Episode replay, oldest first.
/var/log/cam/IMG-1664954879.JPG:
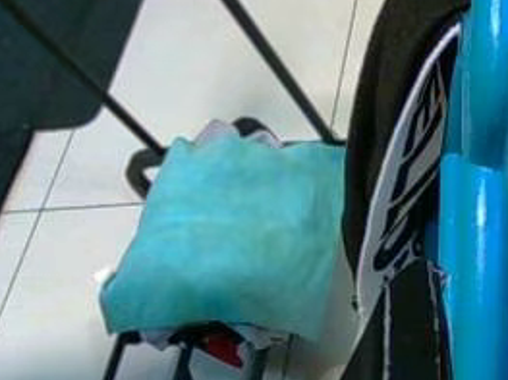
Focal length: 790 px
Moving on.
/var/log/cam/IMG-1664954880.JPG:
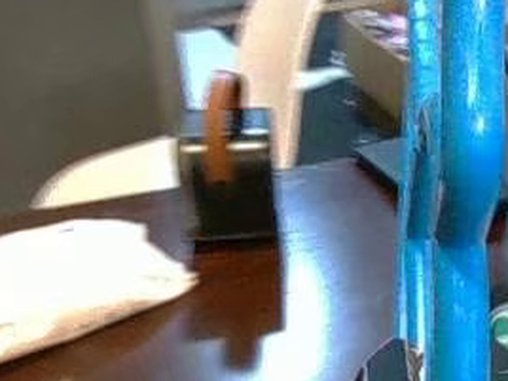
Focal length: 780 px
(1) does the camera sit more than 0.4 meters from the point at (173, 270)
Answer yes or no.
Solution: yes
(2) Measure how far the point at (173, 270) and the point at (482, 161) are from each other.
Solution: 0.448 meters
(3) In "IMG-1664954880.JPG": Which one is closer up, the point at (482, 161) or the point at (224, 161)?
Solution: the point at (482, 161)
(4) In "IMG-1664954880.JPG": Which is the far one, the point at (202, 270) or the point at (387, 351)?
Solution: the point at (202, 270)
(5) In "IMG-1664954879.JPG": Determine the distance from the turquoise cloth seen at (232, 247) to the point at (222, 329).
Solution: 0.097 meters
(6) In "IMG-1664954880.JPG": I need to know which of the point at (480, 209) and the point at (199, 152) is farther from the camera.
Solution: the point at (199, 152)
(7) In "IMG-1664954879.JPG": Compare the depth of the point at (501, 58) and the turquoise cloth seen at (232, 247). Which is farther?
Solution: the turquoise cloth seen at (232, 247)
